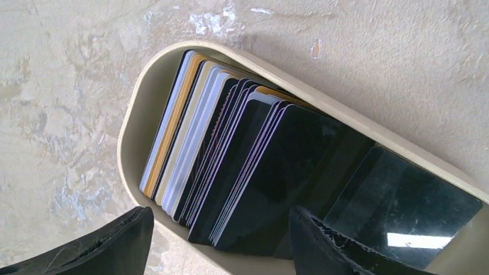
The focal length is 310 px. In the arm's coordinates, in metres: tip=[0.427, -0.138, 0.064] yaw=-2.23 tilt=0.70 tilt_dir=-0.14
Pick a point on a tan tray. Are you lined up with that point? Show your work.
Tan tray: at (487, 252)
Spot straight below the gripper: (220, 212)
Offset right in the picture ≈ 0.122 m
Offset up in the picture ≈ -0.017 m
Picture right, in the arm's axes = (cos(yaw), sin(yaw)) = (cos(-2.23), sin(-2.23)) = (-0.612, -0.790)
Picture up, in the arm's axes = (-sin(yaw), cos(yaw)) = (0.790, -0.612)
Move = offset right × picture right + offset up × picture up = 0.122 × (-0.612, -0.790) + (-0.017) × (0.790, -0.612) = (-0.088, -0.086) m
New position = tip + move = (0.427, -0.138) + (-0.088, -0.086) = (0.339, -0.224) m
Distance to move = √((-0.088)² + (-0.086)²) = 0.123 m
Lined up (within 0.02 m)? 0.123 ≥ 0.02, so no
